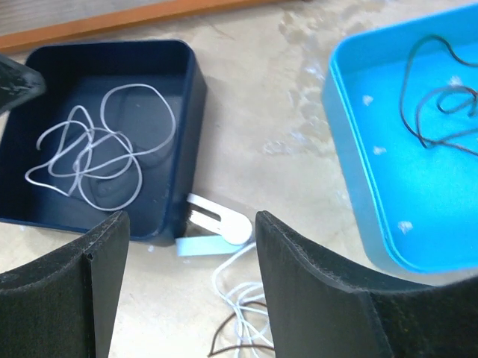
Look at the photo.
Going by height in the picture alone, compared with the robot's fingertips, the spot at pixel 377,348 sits lower.
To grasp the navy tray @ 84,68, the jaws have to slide left.
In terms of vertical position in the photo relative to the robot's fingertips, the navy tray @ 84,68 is further up.
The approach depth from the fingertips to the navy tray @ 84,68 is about 10 inches.
